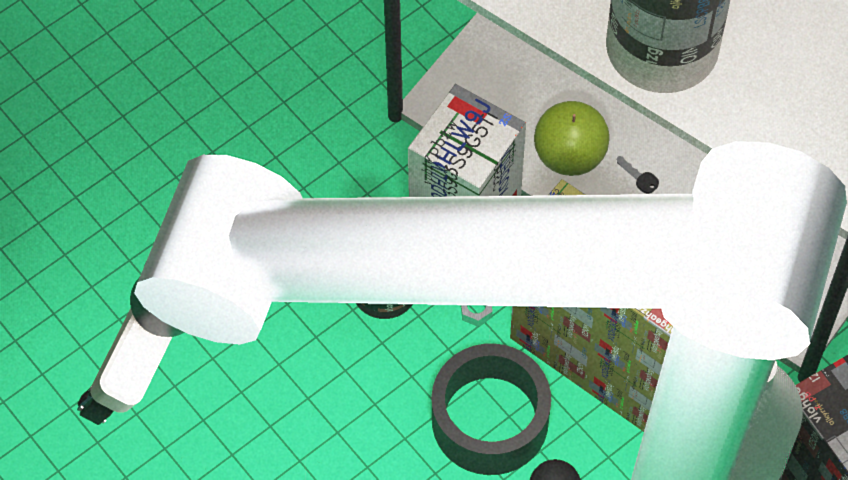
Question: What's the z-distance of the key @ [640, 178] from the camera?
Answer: Around 2.01 m.

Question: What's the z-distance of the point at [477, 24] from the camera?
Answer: Around 2.08 m.

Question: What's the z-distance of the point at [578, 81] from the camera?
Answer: Around 2.05 m.

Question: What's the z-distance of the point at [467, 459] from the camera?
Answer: Around 1.88 m.

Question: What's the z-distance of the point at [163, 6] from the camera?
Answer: Around 2.11 m.

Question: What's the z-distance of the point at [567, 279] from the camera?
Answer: Around 1.21 m.

